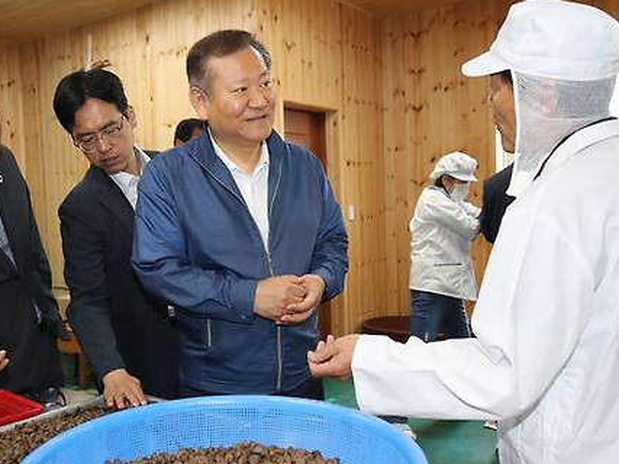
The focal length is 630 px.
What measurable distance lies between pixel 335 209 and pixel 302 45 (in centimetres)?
367

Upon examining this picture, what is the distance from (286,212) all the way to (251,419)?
0.73 meters

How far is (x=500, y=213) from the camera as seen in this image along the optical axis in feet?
10.3

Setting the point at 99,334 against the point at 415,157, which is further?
the point at 415,157

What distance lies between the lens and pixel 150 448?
1072mm

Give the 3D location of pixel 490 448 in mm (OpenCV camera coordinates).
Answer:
(994, 1196, 3509)

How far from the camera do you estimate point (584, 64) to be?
1.16 meters

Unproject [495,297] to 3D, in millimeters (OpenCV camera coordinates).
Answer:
(311, 112, 1082)

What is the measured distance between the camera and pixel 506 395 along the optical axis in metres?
1.04

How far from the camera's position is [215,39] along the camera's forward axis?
67.4 inches

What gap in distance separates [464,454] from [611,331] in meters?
2.60

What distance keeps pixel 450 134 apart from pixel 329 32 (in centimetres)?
147

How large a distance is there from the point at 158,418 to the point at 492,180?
2.52 m

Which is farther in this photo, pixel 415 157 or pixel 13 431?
pixel 415 157

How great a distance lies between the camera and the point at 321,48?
5.47m

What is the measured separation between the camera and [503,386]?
1.04m

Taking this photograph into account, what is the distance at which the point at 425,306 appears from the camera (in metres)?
4.29

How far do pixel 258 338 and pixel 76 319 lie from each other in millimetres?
525

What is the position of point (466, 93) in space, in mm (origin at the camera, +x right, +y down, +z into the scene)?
(1416, -1259, 5872)

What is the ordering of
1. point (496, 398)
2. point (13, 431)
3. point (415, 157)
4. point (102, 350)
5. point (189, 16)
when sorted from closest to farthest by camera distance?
point (496, 398) < point (13, 431) < point (102, 350) < point (189, 16) < point (415, 157)

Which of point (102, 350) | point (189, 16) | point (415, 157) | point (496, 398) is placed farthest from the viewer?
point (415, 157)

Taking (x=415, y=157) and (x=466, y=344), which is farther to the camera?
(x=415, y=157)

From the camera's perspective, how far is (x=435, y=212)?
4.22m
